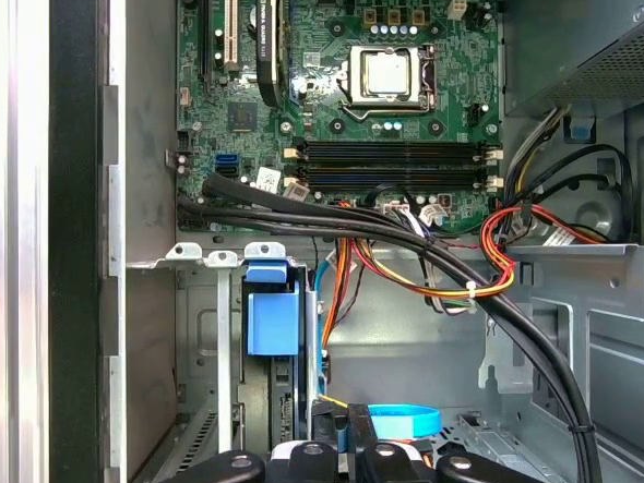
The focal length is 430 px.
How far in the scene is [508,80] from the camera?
34.0cm

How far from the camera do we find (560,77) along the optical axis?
0.273m

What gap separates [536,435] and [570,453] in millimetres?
36

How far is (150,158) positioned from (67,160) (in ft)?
0.363

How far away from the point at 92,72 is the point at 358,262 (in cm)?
22.9

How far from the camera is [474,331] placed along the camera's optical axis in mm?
346

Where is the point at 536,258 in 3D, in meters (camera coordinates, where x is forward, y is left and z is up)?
(0.284, -0.141, -0.012)

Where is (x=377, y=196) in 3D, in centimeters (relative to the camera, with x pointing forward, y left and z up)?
(32.0, -4.1, 3.3)

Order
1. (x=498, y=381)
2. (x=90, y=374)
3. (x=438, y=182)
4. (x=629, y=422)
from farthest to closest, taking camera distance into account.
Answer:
(x=438, y=182) > (x=498, y=381) > (x=629, y=422) > (x=90, y=374)

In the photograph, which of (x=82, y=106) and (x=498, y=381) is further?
(x=498, y=381)

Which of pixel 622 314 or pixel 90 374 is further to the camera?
pixel 622 314

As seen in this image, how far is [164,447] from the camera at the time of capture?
0.270 metres

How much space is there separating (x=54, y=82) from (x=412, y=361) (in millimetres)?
294

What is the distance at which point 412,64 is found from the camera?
328 mm

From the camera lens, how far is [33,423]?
328 mm

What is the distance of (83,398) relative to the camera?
6.35 inches

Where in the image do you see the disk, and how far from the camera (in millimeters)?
(272, 314), 182 millimeters

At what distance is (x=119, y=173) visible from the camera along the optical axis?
0.562 ft
